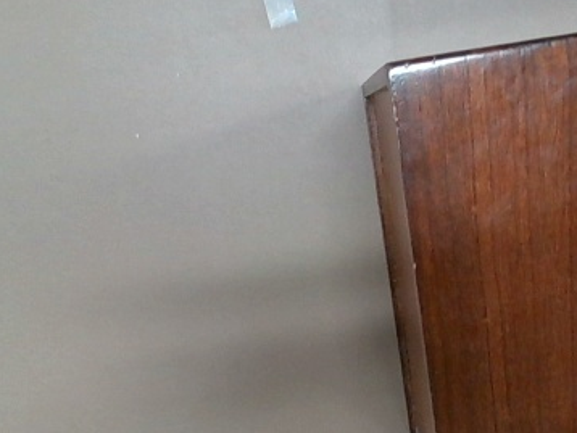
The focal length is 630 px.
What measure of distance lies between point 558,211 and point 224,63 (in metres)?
0.314

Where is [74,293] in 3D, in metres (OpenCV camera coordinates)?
(-0.197, 0.072, 0.577)

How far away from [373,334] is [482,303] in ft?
0.755

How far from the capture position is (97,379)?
1.929 feet

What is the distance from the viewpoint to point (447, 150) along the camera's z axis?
1.116 feet

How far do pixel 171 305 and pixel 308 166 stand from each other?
0.587ft

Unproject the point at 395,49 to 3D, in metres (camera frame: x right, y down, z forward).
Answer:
(0.092, -0.143, 0.537)

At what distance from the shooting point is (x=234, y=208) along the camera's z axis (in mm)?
561

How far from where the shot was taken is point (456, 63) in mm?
334

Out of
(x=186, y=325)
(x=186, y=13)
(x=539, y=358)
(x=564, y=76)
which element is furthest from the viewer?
(x=186, y=325)

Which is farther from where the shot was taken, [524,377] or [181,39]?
[181,39]

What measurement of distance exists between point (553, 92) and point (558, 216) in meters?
0.068

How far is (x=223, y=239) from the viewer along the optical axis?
1.854 feet

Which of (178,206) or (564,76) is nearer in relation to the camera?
(564,76)

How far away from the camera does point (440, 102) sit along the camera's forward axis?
0.337 metres

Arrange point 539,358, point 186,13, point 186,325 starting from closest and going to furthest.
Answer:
1. point 539,358
2. point 186,13
3. point 186,325

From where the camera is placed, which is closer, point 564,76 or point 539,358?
point 564,76

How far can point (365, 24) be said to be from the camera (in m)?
0.535

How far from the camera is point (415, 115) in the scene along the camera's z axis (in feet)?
1.109

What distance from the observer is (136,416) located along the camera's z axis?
1.940 ft

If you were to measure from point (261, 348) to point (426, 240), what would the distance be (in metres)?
0.275

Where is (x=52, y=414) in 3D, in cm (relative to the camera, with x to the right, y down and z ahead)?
(-22.7, 19.0, 59.4)

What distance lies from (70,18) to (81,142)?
10.6 centimetres
